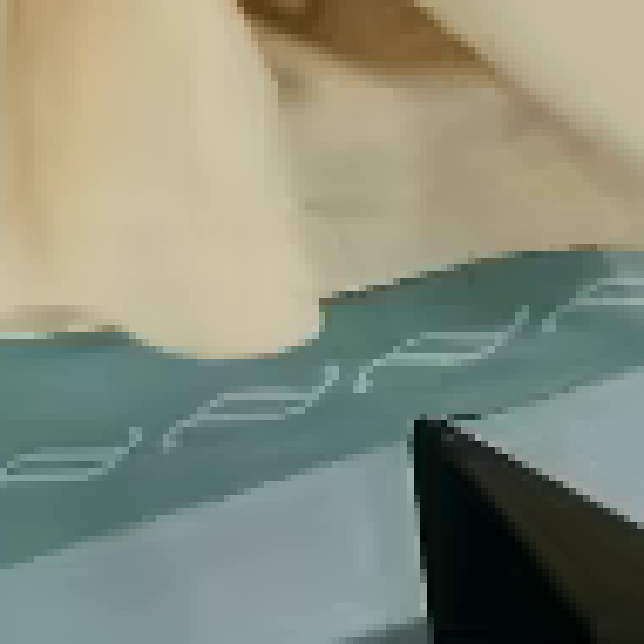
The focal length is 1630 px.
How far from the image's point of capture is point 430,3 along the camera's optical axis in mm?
238

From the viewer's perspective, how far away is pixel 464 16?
241mm

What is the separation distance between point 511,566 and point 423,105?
6.10 inches

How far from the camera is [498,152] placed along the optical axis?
0.854 ft

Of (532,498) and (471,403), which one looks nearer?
(532,498)

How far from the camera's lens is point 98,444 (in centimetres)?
26.8

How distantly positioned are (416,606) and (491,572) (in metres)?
0.22

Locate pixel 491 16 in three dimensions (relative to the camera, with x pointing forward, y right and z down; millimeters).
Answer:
(242, 25, -45)

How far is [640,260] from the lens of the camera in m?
0.29

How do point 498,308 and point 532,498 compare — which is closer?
point 532,498

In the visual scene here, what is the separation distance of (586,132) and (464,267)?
3.1 cm

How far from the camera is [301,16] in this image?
234 millimetres

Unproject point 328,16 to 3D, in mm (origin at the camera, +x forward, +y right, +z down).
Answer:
(236, 1, -44)

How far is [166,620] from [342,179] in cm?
9.5

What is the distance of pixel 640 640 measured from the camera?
0.09m

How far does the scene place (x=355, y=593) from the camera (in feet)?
1.03

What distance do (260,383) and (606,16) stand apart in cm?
8.0

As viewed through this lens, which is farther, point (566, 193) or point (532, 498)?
point (566, 193)

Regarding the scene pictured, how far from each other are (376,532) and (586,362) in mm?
49

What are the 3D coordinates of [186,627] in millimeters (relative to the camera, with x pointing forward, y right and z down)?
(302, -25, 56)

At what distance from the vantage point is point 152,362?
0.860 ft
